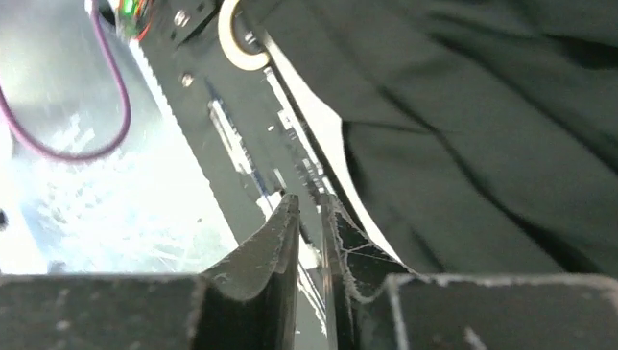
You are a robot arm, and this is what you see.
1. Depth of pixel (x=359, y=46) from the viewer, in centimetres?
26.0
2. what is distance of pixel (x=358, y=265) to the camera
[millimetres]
83
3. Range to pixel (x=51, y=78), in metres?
0.483
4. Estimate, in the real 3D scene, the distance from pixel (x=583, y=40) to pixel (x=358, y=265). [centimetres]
19.9
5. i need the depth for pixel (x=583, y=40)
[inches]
8.1
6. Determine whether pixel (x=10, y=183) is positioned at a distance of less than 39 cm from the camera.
No.
